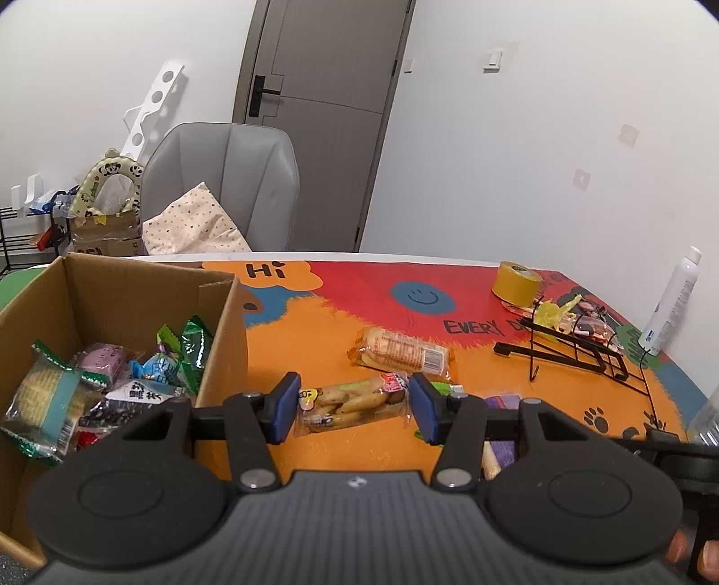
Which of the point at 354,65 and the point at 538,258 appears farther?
the point at 354,65

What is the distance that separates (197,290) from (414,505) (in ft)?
0.68

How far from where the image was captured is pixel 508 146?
96.3 centimetres

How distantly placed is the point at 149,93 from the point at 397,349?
1.73m

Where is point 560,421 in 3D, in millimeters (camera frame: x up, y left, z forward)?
(-35, -59, 80)

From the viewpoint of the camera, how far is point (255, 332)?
0.32m

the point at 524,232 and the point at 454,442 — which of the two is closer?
the point at 454,442

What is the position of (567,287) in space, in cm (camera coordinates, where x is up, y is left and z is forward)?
(3.0, -48.7, 66.5)

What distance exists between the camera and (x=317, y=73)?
1484 millimetres

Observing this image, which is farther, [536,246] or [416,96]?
[416,96]

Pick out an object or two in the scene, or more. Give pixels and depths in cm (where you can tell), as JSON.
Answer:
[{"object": "grey chair", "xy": [225, 180], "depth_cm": 88.8}, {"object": "open cardboard box", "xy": [225, 324], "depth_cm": 16.9}, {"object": "white bottle", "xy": [670, 306]}, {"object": "green packet", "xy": [443, 387]}, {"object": "yellow tape roll", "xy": [517, 281], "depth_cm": 48.7}, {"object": "black wire rack", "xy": [580, 356]}]

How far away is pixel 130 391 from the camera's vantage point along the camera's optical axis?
0.482ft

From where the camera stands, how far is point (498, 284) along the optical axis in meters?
0.52

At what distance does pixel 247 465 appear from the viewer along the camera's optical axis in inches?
2.50

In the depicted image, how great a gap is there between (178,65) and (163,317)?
167.3 centimetres

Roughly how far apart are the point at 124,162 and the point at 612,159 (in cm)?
172.5

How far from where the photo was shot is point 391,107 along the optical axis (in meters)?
1.71

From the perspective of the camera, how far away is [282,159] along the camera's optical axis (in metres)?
0.86
